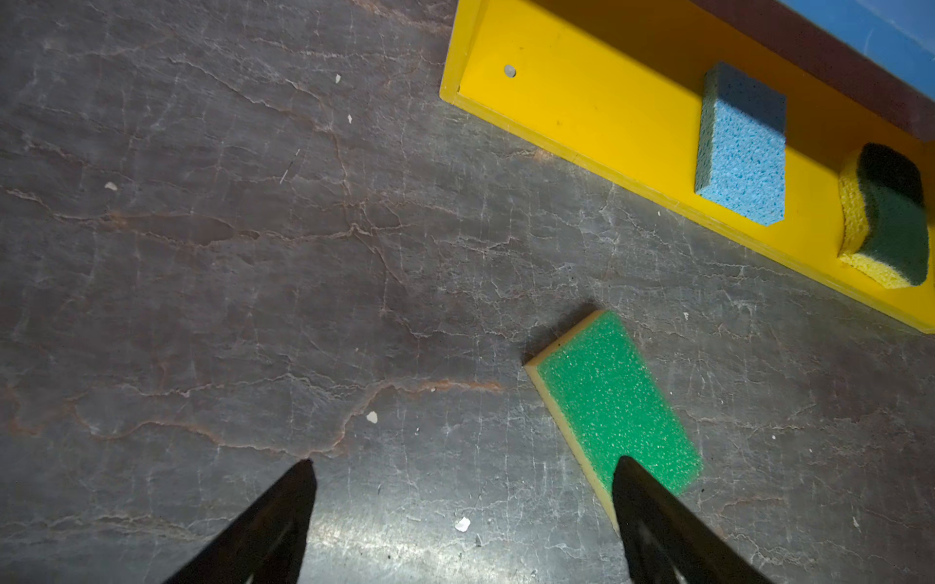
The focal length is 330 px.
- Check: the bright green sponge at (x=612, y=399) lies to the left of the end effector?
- nope
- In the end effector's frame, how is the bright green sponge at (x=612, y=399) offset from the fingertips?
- 9.4 cm right / 6.5 cm down / 9.4 cm forward
